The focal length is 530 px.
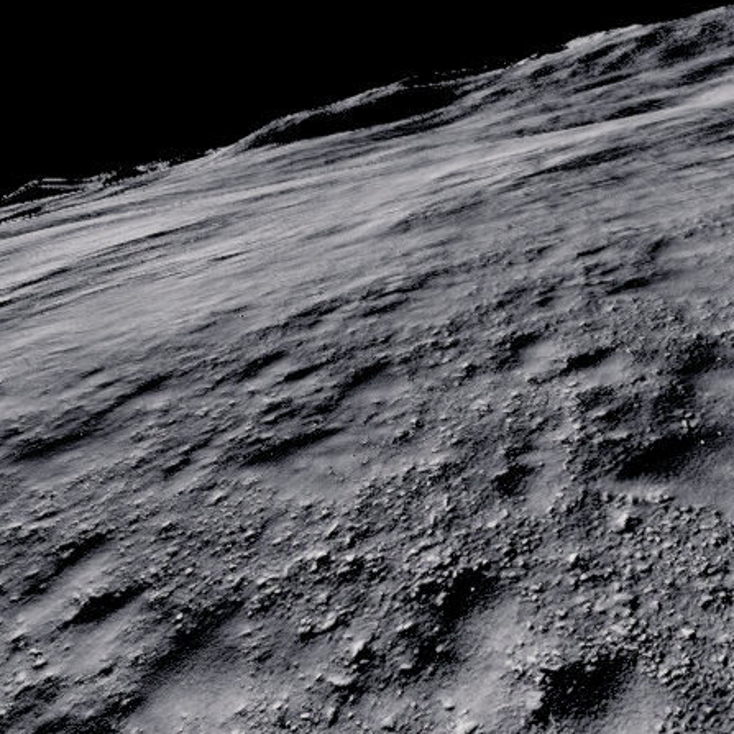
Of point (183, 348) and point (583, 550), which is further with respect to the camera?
point (183, 348)

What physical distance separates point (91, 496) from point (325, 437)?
2975 mm

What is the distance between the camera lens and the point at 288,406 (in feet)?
23.9

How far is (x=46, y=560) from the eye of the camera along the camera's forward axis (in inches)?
222

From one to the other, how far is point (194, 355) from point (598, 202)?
10.1 meters

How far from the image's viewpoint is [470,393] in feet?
21.0

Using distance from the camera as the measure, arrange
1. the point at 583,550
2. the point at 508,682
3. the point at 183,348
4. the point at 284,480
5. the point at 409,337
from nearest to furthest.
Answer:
the point at 508,682
the point at 583,550
the point at 284,480
the point at 409,337
the point at 183,348

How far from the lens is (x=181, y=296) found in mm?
14688

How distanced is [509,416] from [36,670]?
496 cm

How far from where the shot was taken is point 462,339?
7749mm

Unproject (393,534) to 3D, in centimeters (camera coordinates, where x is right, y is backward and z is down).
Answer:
(24, -465, 151)

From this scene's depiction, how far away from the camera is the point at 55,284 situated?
22465 mm

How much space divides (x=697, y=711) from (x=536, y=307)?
6.02m

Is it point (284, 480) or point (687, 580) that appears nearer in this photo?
point (687, 580)

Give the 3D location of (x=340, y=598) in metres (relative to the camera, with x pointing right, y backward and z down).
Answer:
(-0.21, -4.18, 1.88)

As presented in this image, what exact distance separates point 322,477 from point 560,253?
692 cm

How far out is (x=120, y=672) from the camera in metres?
4.12

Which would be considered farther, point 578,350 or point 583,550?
point 578,350

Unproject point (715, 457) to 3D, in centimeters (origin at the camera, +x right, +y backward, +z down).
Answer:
(308, -445, 80)

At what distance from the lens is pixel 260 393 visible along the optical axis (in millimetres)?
7867

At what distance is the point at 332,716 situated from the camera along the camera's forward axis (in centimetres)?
335

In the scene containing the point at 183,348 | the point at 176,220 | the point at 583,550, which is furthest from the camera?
the point at 176,220

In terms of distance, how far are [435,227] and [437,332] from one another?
7595 mm
